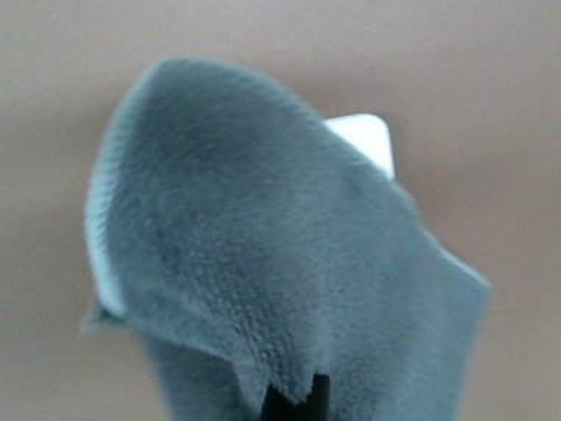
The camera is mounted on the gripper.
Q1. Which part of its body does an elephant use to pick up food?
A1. Its trunk

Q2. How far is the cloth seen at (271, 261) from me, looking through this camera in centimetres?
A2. 15.0

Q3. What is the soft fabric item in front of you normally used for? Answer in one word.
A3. Wiping

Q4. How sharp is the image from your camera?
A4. The image is rather blurry, with soft edges throughout.

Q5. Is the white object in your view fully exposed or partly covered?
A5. It is mostly covered, with just a rounded corner showing.

